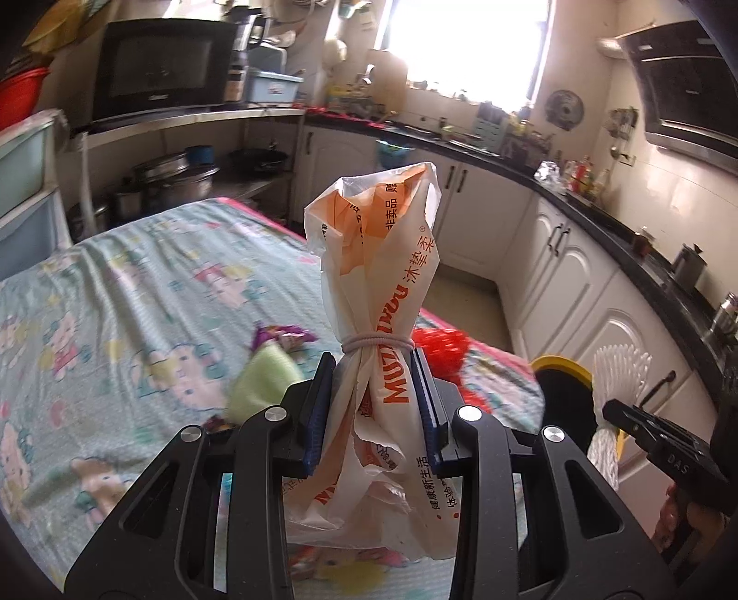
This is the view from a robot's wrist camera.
How far does the white-orange plastic bag near 383,259 lie from the point of view of this shot?
11.4 cm
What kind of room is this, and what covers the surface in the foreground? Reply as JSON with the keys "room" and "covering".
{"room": "kitchen", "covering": "pale blue-green cloth with cartoon characters"}
How much distance separates the camera from point 382,363?
9.8 cm
farther from camera: point 309,57 than point 433,104? Reply YES or NO.
NO
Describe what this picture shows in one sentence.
A black gripper holds a white plastic bag with orange print, tied around its middle, above a table with a cartoon-patterned cloth in a kitchen, while a second gripper at the right holds a white net sleeve.
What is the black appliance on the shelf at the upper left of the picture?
A microwave oven
